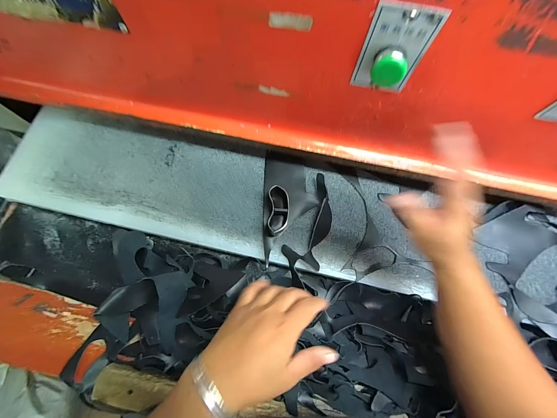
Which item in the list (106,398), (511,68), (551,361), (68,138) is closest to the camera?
(511,68)

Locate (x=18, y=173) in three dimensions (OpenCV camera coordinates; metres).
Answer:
(-0.463, -0.063, 0.447)

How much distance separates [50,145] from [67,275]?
9.61 inches

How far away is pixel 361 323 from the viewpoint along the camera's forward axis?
397 millimetres

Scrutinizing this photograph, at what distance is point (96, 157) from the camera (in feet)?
1.546

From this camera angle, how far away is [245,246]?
1.413 feet

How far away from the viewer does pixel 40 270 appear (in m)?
0.433

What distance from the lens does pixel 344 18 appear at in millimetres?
233

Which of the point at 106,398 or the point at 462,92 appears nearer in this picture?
the point at 462,92

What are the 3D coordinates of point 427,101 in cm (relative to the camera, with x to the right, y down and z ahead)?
(17.9, -12.9, 30.3)

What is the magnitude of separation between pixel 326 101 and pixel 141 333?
437 millimetres

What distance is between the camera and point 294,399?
373 millimetres

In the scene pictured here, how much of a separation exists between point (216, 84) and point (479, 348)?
466 mm

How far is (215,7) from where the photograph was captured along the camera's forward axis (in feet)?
0.824

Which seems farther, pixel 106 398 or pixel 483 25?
pixel 106 398

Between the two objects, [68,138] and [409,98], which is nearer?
[409,98]

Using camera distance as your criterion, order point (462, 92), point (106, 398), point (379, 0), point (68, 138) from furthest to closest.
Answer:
point (68, 138) > point (106, 398) > point (462, 92) > point (379, 0)

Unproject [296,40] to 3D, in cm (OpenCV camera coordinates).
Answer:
(1.9, -17.7, 26.4)

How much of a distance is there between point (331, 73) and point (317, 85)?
0.96 inches

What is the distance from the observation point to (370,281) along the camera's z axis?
420 mm

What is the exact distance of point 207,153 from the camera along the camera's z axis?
479 millimetres

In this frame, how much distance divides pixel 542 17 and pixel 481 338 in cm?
31.1

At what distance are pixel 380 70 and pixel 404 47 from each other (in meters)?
0.029
